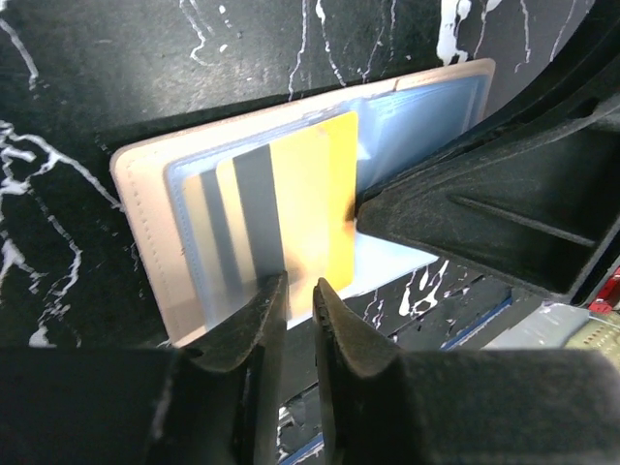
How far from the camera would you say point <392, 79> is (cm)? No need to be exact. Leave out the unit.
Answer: 14
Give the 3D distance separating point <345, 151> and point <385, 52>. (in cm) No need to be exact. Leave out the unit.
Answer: 4
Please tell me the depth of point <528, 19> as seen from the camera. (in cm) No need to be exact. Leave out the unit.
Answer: 17
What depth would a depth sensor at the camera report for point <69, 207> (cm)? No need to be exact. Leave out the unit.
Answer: 10
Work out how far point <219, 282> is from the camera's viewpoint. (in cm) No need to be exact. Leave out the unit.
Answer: 14
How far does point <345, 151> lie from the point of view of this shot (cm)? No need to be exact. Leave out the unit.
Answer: 14
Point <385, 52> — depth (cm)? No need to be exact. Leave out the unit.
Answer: 13
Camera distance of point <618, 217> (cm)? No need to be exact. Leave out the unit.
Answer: 12
